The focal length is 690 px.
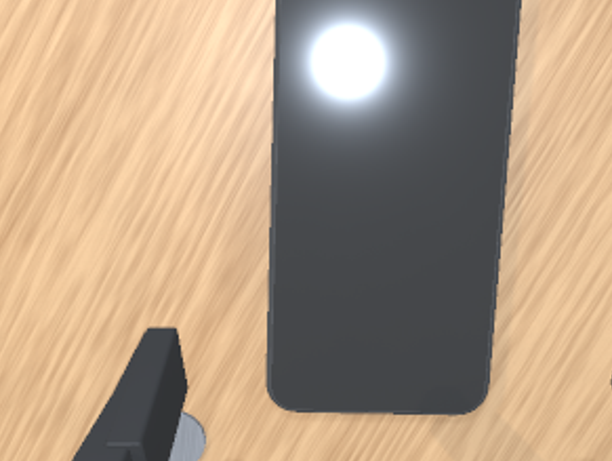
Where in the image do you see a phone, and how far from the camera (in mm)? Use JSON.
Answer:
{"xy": [388, 171], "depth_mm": 220}

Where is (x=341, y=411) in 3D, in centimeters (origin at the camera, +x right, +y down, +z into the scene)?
(1.3, 6.1, 24.5)

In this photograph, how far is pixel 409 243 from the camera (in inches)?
8.94

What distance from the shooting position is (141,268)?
0.795 ft

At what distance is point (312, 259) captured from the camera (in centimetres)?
23.0

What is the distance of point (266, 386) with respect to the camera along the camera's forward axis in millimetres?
253

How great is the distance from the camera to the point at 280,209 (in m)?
0.226

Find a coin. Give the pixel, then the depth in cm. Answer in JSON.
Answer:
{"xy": [186, 443], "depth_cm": 25.8}

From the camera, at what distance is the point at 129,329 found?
0.249 meters

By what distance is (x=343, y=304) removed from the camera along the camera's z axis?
234mm

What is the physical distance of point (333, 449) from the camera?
0.849 ft
